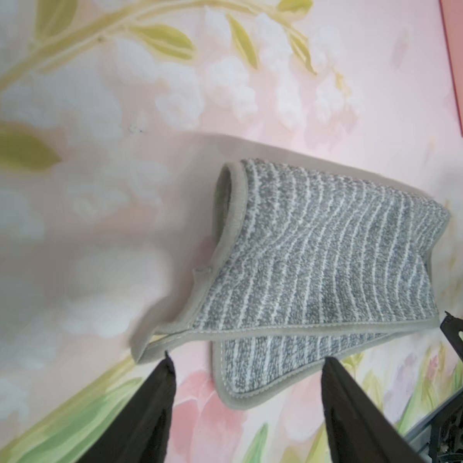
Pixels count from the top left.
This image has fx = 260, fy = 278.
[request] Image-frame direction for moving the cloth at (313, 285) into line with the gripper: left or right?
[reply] left
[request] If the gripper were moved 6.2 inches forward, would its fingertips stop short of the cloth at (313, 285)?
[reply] no
